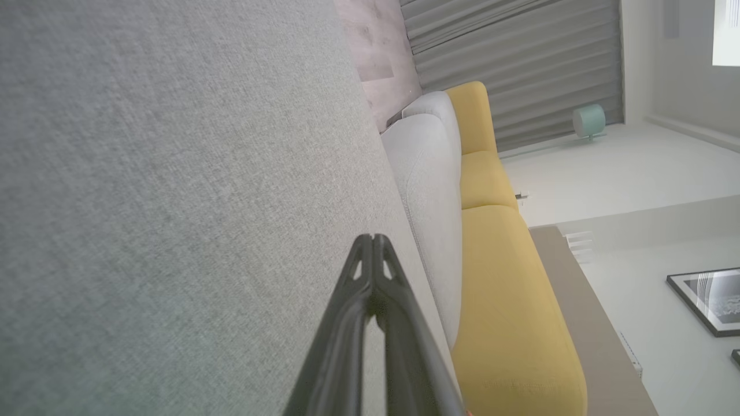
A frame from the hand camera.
Where along the depth axis is the point at column 60, row 241, counting from the camera?
90 mm
I wonder if the point at column 270, row 392 is further away from the camera than the point at column 484, row 48.
no
Estimate the distance between the camera and the point at column 644, row 240.
1701 mm
How much farther away does the point at column 543, row 195 sit than the point at column 459, row 359?
1370 mm
What distance is the point at column 188, row 236 from the camera at?
128 mm
Find the distance between the point at column 60, row 241 and the point at column 459, row 359.
932 mm
Say how far the point at column 270, row 392 is from the point at column 644, row 240.
2356 mm
